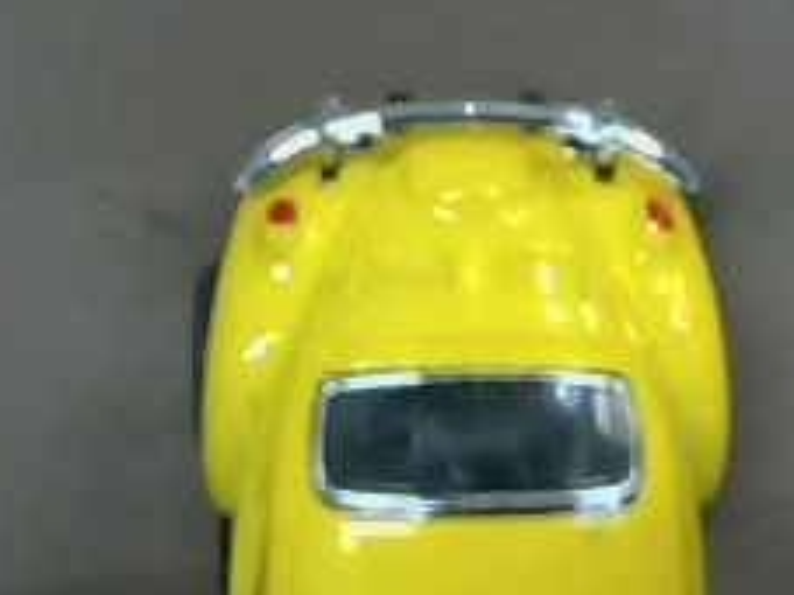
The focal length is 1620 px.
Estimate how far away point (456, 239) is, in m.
0.134
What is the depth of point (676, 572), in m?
0.131
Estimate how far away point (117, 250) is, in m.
0.156
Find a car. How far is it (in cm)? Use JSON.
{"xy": [466, 589], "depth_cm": 12.4}
